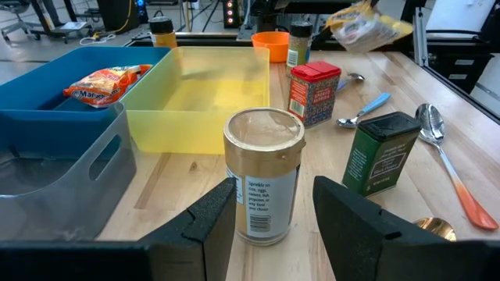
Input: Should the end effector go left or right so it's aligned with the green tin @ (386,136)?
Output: right
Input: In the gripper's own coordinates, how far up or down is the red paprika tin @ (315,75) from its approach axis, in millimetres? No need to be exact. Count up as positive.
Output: +25
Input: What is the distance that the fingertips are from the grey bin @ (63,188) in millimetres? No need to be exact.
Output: 169
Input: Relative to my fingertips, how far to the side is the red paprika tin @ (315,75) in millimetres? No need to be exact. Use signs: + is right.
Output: +73
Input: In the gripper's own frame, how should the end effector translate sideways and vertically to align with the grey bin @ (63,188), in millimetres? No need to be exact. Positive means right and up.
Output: [-150, -40]
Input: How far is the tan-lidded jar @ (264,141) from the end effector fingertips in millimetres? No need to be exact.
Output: 66
